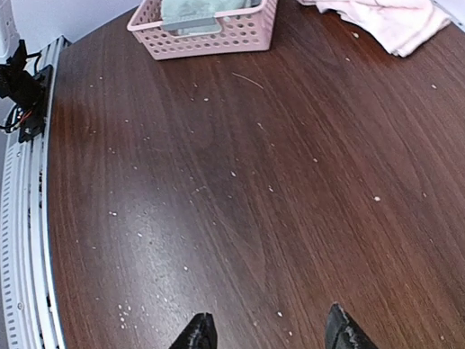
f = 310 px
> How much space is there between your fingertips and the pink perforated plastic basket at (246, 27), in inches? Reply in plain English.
The Euclidean distance from the gripper fingertips to the pink perforated plastic basket at (246, 27) is 14.7 in.
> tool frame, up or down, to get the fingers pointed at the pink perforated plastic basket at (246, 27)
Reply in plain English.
In the gripper frame, the vertical direction toward the pink perforated plastic basket at (246, 27) is up.
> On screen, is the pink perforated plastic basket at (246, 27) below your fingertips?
No.
